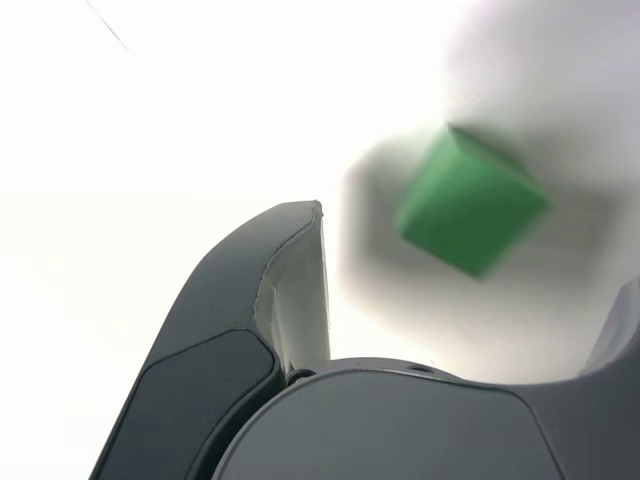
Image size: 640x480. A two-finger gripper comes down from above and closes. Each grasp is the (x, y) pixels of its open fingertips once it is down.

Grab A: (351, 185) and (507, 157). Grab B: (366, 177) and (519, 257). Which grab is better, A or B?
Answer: B

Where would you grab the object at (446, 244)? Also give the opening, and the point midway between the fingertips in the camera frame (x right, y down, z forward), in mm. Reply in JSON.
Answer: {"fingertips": [[428, 257], [510, 119]], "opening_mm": 70, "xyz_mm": [65, -20, 172]}

